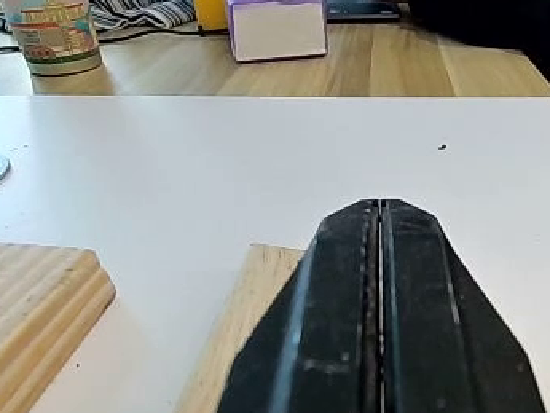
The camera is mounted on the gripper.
### Which is closer to the camera if you compare pixel <337, 316> and pixel <174, 59>?
It's pixel <337, 316>.

### Which is closer to the camera if you compare pixel <67, 42> and pixel <56, 370>?
It's pixel <56, 370>.

### Which is closer to the camera if you compare pixel <227, 51> and pixel <429, 289>?
It's pixel <429, 289>.

### How far into the scene is pixel <196, 35>, counting from the camera? (Unit: centimeters)
That's 61.9 centimetres.

